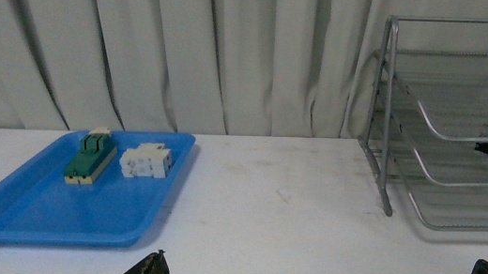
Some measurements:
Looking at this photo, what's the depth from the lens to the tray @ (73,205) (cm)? Roughly 57.3 cm
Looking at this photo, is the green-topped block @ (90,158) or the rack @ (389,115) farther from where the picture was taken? The green-topped block
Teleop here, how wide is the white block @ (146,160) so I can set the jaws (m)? Roughly 0.083 m
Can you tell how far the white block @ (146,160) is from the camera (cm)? Roughly 62.5 cm
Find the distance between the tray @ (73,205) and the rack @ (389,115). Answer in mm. Roughly 498 mm
